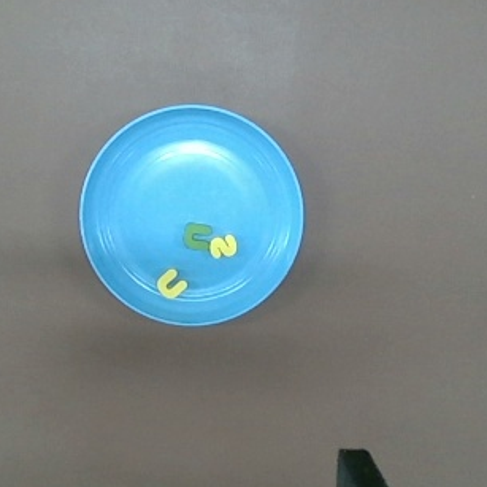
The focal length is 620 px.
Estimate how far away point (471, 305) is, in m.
0.584
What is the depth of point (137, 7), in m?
0.540
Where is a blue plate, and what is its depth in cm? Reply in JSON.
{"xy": [189, 164], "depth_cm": 55.6}
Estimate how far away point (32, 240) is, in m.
0.572
